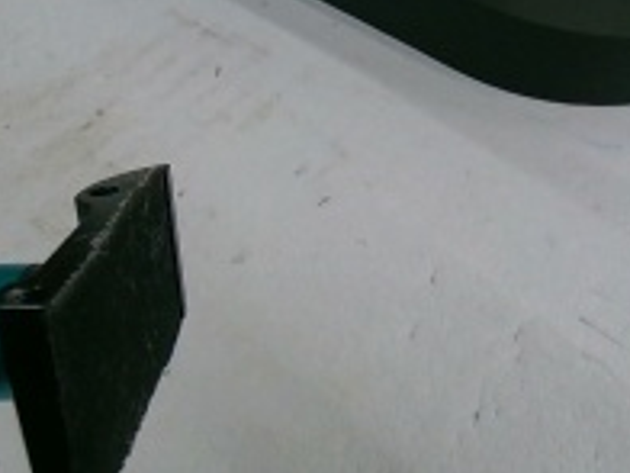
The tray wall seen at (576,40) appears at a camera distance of 225 millimeters.
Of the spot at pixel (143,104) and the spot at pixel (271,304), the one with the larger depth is the spot at pixel (143,104).
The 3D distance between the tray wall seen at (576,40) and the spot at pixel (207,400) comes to 162 millimeters.
